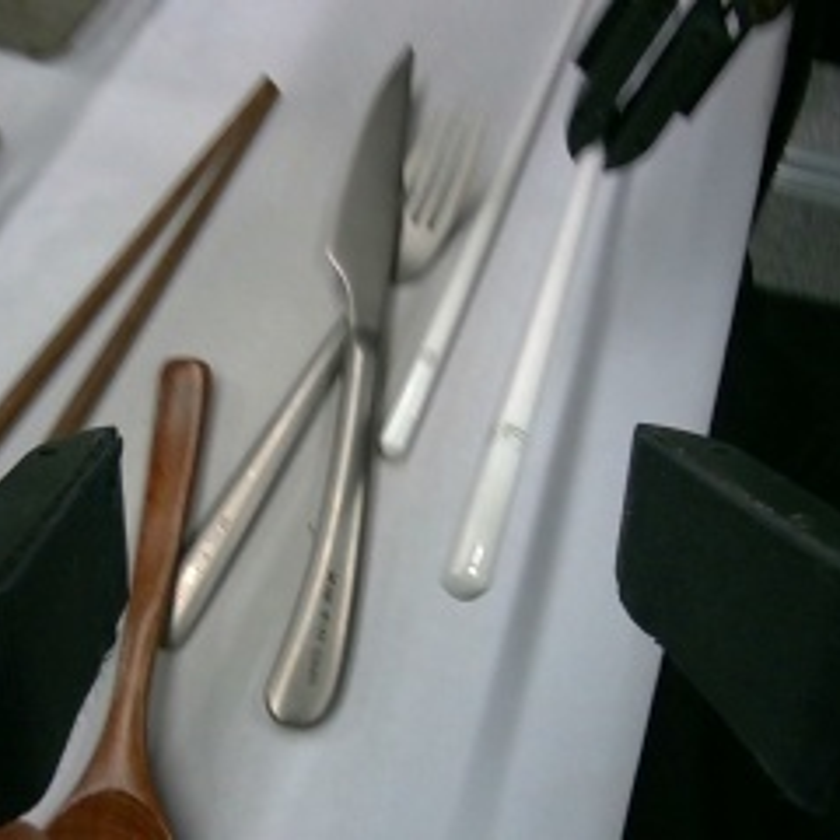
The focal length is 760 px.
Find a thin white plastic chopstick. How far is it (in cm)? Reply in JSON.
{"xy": [467, 572], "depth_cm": 20.6}
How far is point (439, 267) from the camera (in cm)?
25.2
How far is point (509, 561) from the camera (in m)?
0.207
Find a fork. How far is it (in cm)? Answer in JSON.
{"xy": [442, 152], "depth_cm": 27.5}
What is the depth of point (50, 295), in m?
0.249
